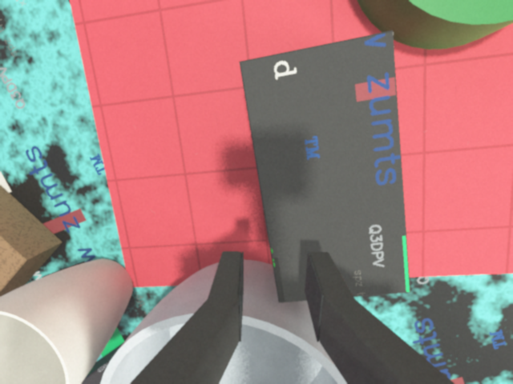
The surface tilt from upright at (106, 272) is 13 degrees.
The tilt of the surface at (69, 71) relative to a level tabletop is 0 degrees.
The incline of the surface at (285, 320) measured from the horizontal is 90 degrees.
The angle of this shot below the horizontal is 76 degrees.
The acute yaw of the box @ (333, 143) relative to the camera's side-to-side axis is 81 degrees.
